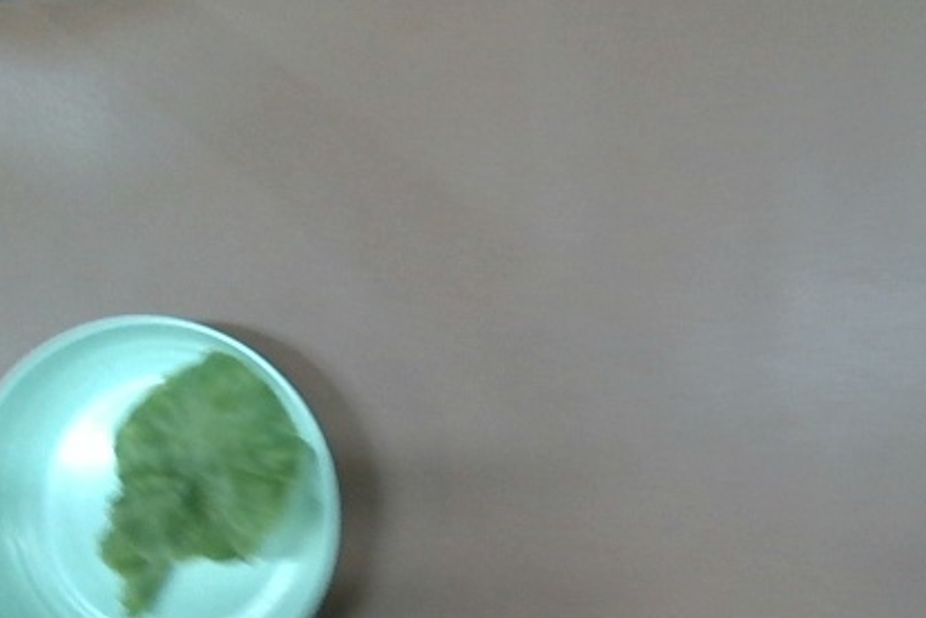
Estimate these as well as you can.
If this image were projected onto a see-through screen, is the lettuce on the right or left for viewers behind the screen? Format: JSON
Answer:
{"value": "right"}
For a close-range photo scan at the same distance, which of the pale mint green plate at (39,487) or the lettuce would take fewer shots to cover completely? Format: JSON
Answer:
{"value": "the lettuce"}
